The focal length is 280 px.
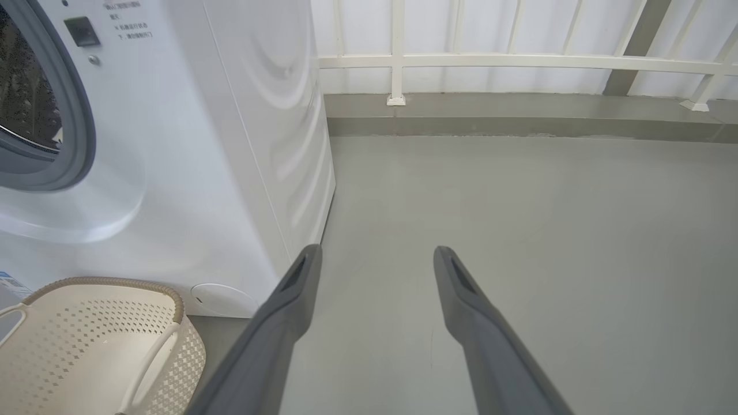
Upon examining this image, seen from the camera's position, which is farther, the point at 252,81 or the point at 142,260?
the point at 142,260

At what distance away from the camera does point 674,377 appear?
1.201ft

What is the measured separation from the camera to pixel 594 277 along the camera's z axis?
1.652 ft

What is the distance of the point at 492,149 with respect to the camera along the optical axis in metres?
0.85

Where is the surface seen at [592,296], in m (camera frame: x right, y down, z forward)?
(0.387, 0.155, 0.476)

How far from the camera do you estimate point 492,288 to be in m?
0.50

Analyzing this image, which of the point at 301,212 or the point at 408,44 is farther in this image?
the point at 408,44

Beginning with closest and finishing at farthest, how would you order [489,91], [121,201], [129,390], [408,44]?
[129,390], [121,201], [408,44], [489,91]

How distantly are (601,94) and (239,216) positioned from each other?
128.3 centimetres

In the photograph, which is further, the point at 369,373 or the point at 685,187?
the point at 685,187

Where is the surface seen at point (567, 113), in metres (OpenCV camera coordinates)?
(0.640, -0.297, 0.892)

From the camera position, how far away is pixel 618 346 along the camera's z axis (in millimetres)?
408

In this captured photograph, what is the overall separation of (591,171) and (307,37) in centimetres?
77.7

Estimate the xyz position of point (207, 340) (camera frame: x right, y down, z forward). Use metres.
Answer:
(-0.266, 0.223, 0.463)

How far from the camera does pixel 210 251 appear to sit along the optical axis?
1.165 ft

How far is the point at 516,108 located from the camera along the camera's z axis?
0.93 metres

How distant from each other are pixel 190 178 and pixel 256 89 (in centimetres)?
11.9

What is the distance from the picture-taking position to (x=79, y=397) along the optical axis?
1.305 feet

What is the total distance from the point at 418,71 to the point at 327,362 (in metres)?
0.96

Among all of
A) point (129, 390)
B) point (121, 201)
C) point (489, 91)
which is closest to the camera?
point (129, 390)

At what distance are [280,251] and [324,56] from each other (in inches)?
29.81

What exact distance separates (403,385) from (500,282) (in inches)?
9.78

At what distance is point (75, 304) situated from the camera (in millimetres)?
431
